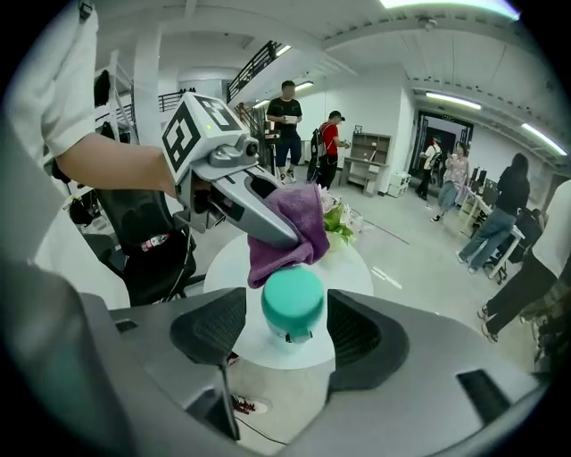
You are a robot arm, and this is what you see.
**What depth does the camera see pixel (376, 154) at? In m, please. Round it. Leave out the unit.**
2.4

**Point to the cloth.**
(309, 213)

**Pick the farther one: the lid or pixel (342, 164).**
pixel (342, 164)

